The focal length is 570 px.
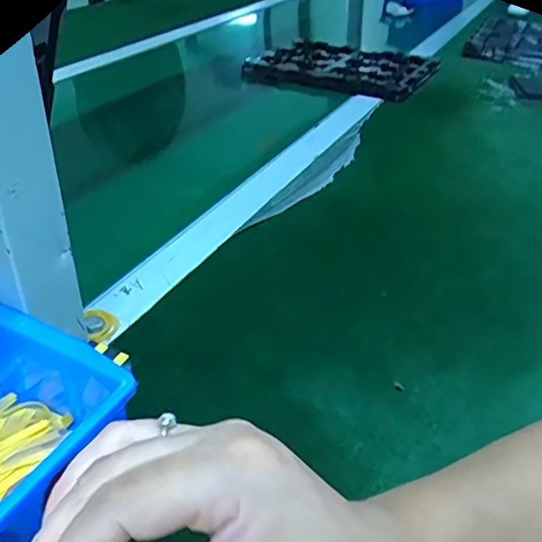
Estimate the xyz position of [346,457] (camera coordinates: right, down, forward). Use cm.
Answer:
(4.4, 10.8, 33.0)

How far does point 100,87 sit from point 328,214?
3.644ft

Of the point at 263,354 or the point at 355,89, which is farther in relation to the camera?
the point at 355,89

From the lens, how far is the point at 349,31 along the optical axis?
7.046ft

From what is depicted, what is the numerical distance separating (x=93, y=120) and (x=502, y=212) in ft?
3.88

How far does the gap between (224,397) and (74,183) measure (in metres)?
1.44

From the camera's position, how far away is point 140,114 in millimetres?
1565

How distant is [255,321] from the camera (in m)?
0.43

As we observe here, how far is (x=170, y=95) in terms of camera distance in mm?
1572

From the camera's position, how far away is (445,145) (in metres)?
0.80

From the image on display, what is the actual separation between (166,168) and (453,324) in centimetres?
135.2

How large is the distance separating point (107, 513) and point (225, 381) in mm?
223

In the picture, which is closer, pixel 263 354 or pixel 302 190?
pixel 263 354

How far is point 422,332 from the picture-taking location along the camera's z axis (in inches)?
17.07

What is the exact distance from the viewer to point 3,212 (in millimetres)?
287

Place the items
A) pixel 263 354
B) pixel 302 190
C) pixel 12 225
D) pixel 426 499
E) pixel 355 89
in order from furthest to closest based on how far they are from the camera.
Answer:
1. pixel 355 89
2. pixel 302 190
3. pixel 263 354
4. pixel 12 225
5. pixel 426 499

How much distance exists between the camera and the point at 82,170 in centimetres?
162.3

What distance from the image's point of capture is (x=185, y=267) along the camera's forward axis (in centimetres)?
47.7

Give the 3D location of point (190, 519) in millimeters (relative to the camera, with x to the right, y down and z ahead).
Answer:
(-23, 70, 161)

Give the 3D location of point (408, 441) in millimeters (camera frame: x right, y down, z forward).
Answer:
(83, 103, 344)

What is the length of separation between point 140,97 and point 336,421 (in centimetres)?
137.1

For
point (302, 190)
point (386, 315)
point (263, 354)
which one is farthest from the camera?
point (302, 190)

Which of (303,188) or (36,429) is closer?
(36,429)
